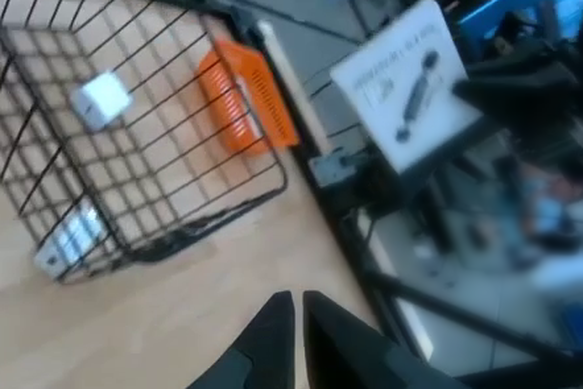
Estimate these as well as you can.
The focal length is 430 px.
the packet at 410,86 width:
8.6 cm
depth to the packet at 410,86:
32.0 cm
